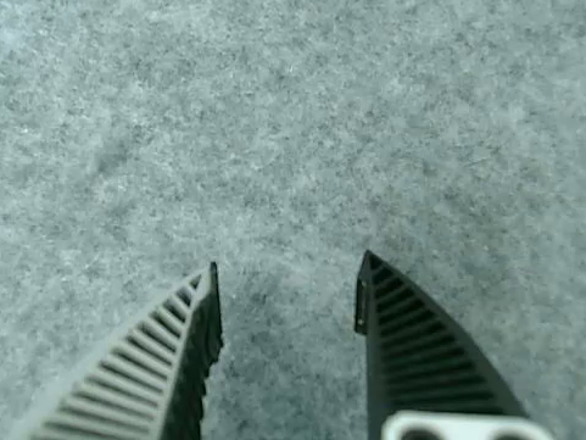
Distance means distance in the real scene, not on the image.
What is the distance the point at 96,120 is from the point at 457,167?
0.118 m

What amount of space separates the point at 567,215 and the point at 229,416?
0.423 ft

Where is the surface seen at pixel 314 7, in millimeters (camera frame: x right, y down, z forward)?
(7, -70, 181)

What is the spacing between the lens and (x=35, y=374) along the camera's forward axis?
0.537 feet

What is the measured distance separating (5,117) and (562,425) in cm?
20.1

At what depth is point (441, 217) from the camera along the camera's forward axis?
18.4 centimetres

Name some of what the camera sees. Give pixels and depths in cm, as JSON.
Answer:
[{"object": "grey desk", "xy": [284, 49], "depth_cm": 17.9}]

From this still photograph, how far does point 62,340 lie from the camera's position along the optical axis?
16.5cm

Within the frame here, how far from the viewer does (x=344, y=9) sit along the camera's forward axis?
182 mm

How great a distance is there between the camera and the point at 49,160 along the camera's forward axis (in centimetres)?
16.7

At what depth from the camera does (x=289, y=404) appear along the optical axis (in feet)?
0.570

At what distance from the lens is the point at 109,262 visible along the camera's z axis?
0.168 meters

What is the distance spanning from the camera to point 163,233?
17.1 cm

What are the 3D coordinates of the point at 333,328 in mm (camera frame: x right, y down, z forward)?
(13, 34, 177)

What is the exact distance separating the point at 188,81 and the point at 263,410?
0.105m
